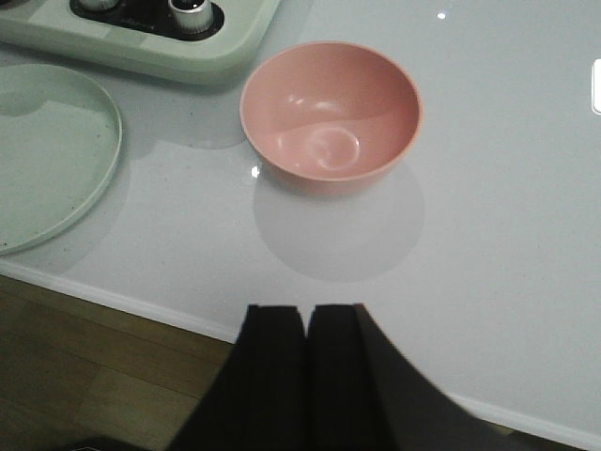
### Of the two, the surface at <389, 178> and the surface at <566, 327>, which one is farther back?
The surface at <389, 178>.

### Tell me the depth offset from the surface at <382, 85> to the surface at <399, 60>. Answer in cm.
6.9 centimetres.

### At what distance from the camera does the surface at <133, 296> appear? Answer in cm.
33.4 centimetres.

### How much distance separates the camera from the surface at <543, 373>? Answer in cm.
30.9 centimetres.

### What's the distance to the surface at <100, 189> from the camera position? Answer in cm.
35.0 centimetres.

